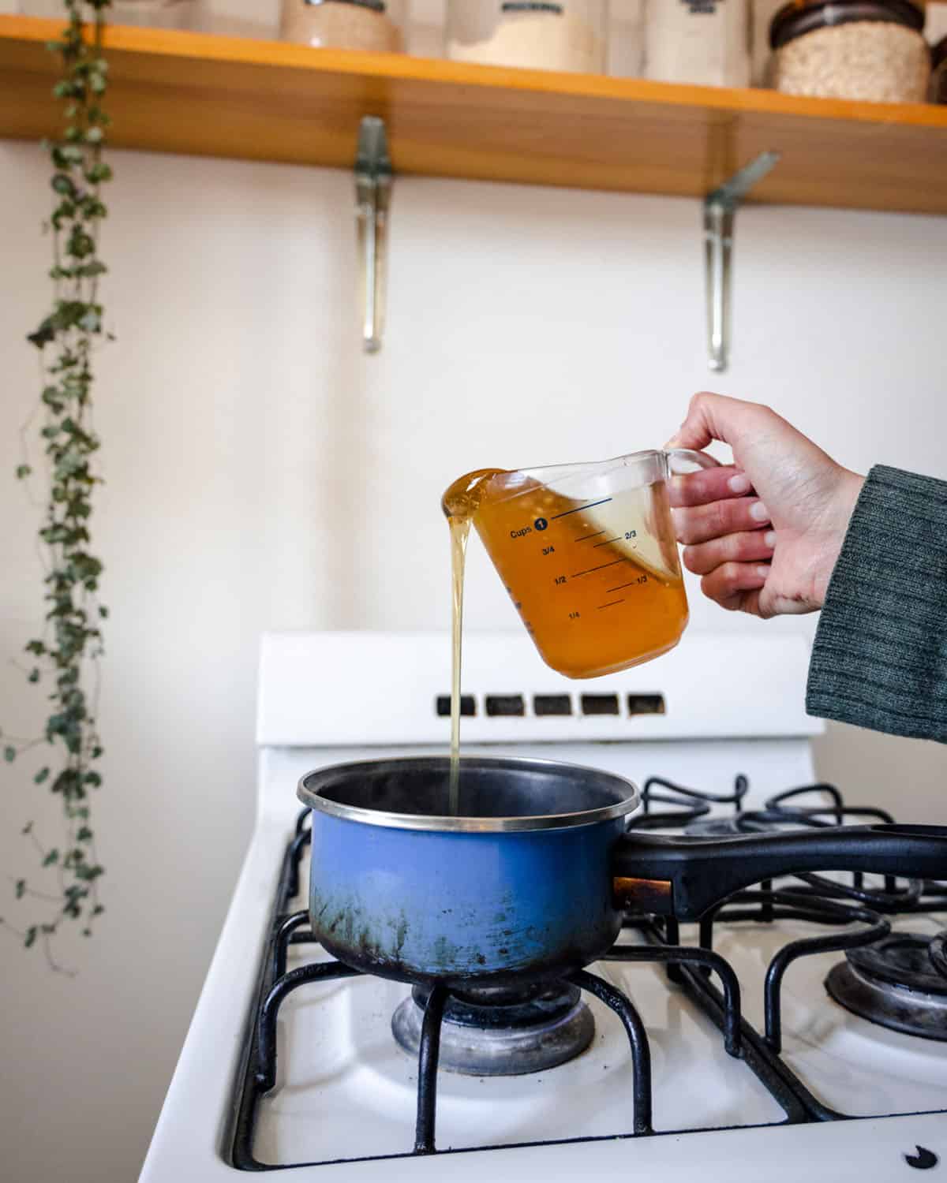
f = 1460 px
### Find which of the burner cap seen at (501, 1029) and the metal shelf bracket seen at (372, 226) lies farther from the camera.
The metal shelf bracket

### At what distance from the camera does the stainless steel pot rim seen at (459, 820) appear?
60.2 centimeters

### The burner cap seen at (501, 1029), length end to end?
9.0 centimeters

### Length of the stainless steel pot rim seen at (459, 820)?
14.4 centimeters

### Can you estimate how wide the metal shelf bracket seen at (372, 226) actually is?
2.6 centimeters

